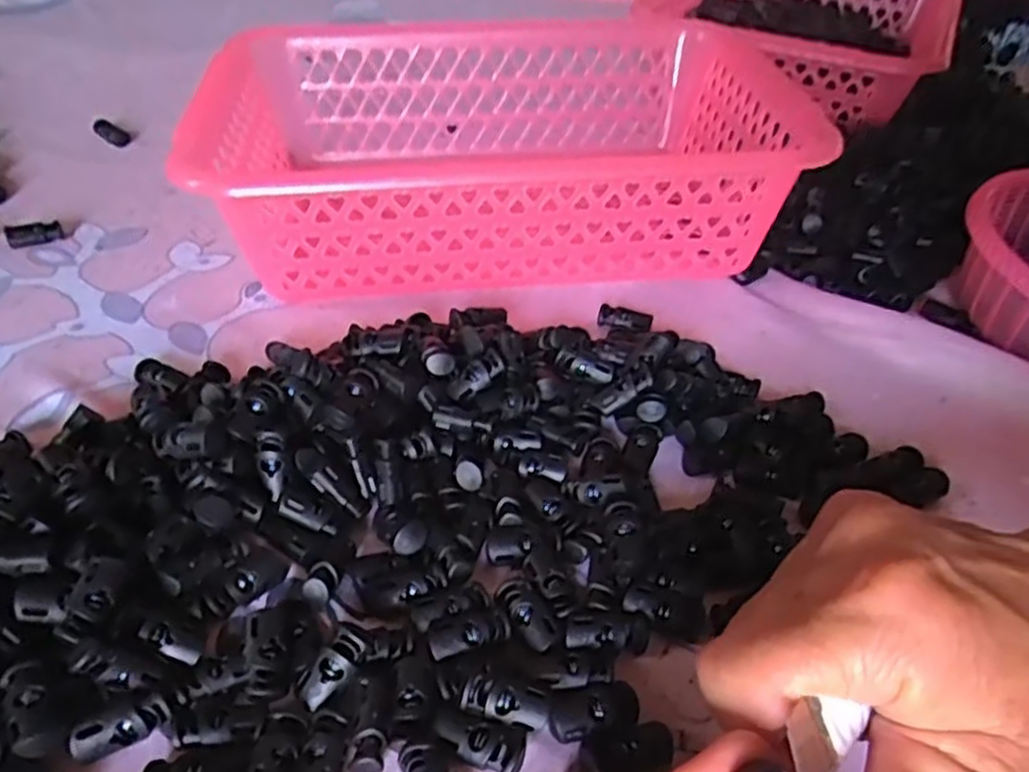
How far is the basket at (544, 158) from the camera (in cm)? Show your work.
Endpoints: (166, 166), (842, 149)
Actual size ~ 38.0 cm
Size in the image = sqrt((842 - 166)**2 + (166 - 149)**2) = 676 px
Focal length ~ 740 px
Depth = focal length * actual size / size in the image = 740 * 38.0 / 676 = 41.6 cm
